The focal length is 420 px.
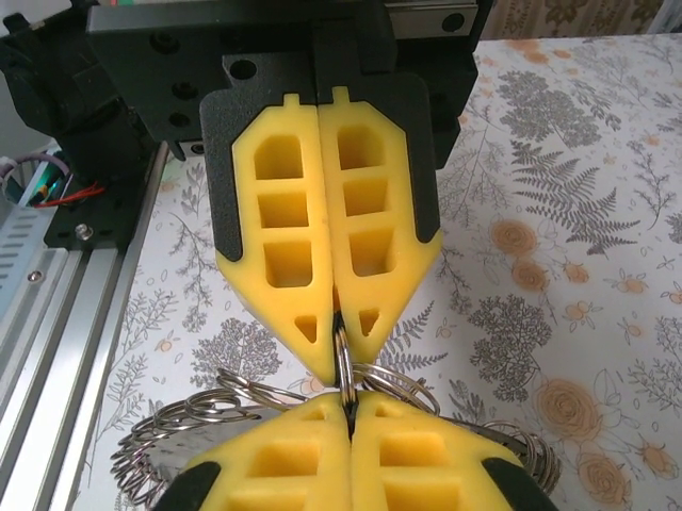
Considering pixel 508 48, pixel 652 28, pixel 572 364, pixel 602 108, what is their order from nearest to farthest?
pixel 572 364
pixel 602 108
pixel 508 48
pixel 652 28

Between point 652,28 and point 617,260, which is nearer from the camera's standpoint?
point 617,260

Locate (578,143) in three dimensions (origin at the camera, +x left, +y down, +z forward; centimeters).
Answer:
(-25.0, -12.0, 44.0)

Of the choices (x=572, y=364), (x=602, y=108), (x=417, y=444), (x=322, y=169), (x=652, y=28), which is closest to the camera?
(x=417, y=444)

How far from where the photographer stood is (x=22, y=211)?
382mm

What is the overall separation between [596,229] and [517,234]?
72mm

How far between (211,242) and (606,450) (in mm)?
325

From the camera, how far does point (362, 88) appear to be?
95 mm

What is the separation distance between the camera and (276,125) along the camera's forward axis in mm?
93

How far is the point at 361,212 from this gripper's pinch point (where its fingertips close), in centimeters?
4.7

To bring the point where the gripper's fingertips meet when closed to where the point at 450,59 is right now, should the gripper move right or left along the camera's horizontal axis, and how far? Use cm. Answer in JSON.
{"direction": "right", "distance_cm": 3.1}

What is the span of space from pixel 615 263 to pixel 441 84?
0.979ft

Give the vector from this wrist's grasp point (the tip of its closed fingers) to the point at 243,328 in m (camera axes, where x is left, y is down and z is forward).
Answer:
(0.076, 0.019, 0.215)

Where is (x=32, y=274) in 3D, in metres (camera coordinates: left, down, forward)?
(0.253, 0.015, 0.333)

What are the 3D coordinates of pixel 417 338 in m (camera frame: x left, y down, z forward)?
(-0.053, 0.060, 0.303)

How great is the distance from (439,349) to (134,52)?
25.9 centimetres

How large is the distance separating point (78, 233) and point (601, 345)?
421 mm

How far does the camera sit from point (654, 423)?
0.265m

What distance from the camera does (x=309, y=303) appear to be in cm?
9.1

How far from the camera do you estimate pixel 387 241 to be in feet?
0.322

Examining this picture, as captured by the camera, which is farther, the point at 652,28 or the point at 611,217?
the point at 652,28

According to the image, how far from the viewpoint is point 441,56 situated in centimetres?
12.6

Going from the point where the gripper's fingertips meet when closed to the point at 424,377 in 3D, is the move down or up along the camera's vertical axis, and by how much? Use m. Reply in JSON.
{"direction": "down", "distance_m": 0.048}

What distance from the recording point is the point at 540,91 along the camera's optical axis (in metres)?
0.501

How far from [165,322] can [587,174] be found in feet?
1.345

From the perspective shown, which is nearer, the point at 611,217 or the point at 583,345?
the point at 583,345

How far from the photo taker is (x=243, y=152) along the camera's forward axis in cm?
9.2
